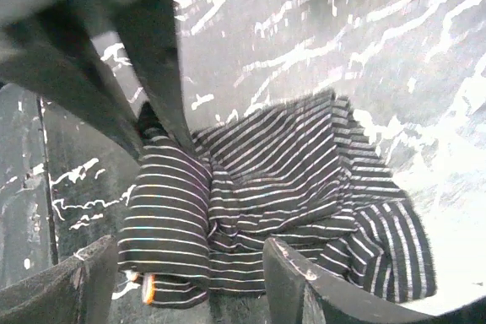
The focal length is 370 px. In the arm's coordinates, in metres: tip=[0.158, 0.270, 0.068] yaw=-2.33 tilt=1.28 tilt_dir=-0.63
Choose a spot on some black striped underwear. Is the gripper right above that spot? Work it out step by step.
Black striped underwear: at (285, 178)
Spot straight below the gripper: (207, 254)
Offset right in the picture ~ 0.034 m
Offset up in the picture ~ 0.042 m
Picture right, in the arm's axes = (cos(yaw), sin(yaw)) = (cos(-2.33), sin(-2.33)) = (-0.688, -0.725)
Picture up, in the arm's axes = (-sin(yaw), cos(yaw)) = (0.725, -0.688)
Move = offset right * picture right + offset up * picture up = 0.034 * (-0.688, -0.725) + 0.042 * (0.725, -0.688) = (0.007, -0.054) m
Target = tip + move = (0.158, 0.270) + (0.007, -0.054) = (0.165, 0.216) m
Distance to move = sqrt(0.007**2 + (-0.054)**2) = 0.054 m
Lined up (within 0.02 m)? 0.054 >= 0.02, so no
